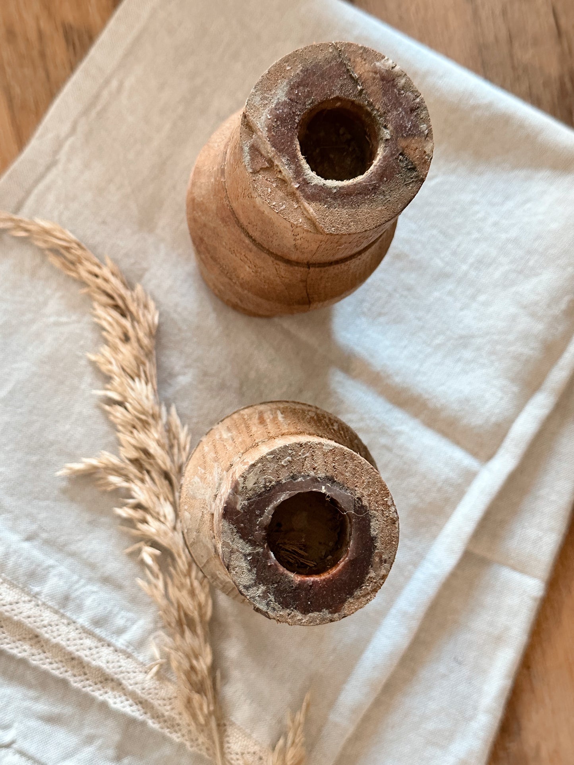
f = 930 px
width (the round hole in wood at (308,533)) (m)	0.022
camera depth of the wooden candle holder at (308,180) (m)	0.224
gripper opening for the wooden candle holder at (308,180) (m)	0.050
